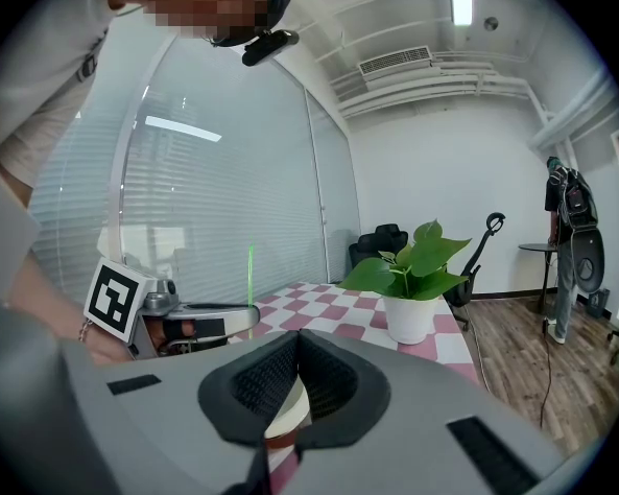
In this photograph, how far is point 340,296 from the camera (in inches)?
20.92

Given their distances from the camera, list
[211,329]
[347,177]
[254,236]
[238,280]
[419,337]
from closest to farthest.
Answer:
[211,329] < [419,337] < [238,280] < [254,236] < [347,177]

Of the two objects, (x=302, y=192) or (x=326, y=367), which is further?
(x=302, y=192)

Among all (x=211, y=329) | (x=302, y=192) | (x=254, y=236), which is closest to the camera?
(x=211, y=329)

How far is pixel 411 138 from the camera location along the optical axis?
171.9 cm

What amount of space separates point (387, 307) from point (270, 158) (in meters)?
0.82

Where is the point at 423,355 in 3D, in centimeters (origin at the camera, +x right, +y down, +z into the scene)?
(19.2, 17.8, 20.0)

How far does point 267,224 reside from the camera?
27.77 inches

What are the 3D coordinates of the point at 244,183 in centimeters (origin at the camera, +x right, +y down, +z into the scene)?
(-26.9, -27.1, 60.6)

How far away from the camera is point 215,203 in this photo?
498 millimetres

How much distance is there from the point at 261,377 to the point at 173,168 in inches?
23.33

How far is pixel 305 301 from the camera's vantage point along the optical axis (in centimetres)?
52.2

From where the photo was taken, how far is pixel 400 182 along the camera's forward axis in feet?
6.16

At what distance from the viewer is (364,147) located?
2.06 metres

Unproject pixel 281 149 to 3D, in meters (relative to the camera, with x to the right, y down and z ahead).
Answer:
(-0.156, -0.556, 0.808)

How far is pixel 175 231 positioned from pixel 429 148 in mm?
2661

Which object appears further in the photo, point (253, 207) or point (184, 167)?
point (253, 207)

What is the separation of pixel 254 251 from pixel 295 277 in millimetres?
309

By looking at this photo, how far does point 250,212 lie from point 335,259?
0.84 meters

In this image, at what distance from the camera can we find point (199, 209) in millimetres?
449

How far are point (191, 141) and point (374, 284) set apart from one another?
0.68 metres

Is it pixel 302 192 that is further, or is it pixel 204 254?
pixel 302 192

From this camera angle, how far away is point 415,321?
220 millimetres
